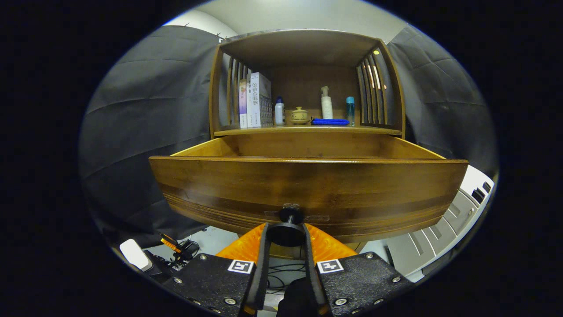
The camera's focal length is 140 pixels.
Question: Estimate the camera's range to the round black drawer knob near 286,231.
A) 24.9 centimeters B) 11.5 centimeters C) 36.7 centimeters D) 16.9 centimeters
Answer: B)

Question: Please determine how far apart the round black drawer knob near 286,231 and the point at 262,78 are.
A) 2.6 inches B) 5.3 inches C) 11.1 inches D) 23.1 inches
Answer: D)

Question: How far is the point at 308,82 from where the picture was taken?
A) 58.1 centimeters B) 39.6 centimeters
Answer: A)

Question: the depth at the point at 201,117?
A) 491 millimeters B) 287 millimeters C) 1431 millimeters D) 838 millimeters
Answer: D)

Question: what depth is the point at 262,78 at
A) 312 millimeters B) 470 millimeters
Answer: B)

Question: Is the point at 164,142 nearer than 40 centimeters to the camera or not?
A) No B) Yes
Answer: A)

